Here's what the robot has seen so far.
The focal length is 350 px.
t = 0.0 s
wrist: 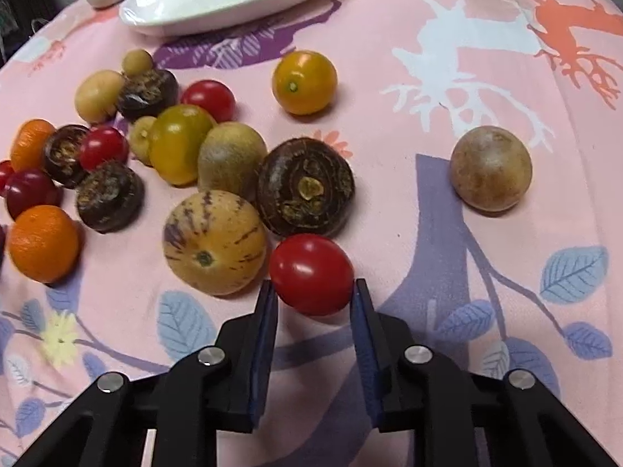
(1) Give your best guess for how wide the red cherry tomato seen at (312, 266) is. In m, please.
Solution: 0.027 meters
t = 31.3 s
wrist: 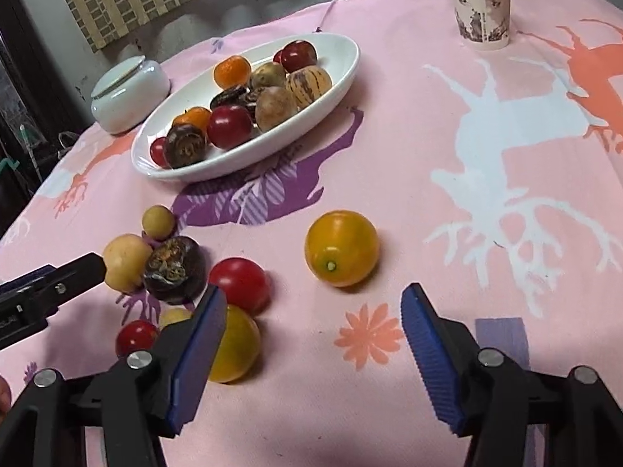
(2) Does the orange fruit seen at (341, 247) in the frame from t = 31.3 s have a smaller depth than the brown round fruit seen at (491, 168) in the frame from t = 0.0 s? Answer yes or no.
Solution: No
